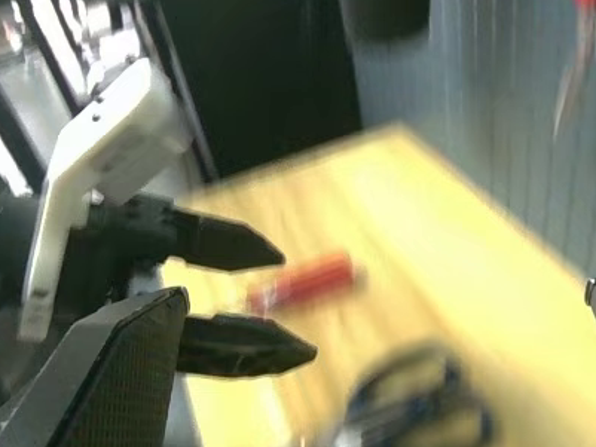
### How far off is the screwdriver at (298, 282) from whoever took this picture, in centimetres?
44.3 centimetres.

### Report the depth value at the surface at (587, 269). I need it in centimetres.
39.1 centimetres.

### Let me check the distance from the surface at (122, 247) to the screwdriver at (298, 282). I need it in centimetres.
21.5 centimetres.

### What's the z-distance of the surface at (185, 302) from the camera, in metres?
0.112 metres.

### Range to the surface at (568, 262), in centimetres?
41.0 centimetres.

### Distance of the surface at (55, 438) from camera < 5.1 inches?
Yep.

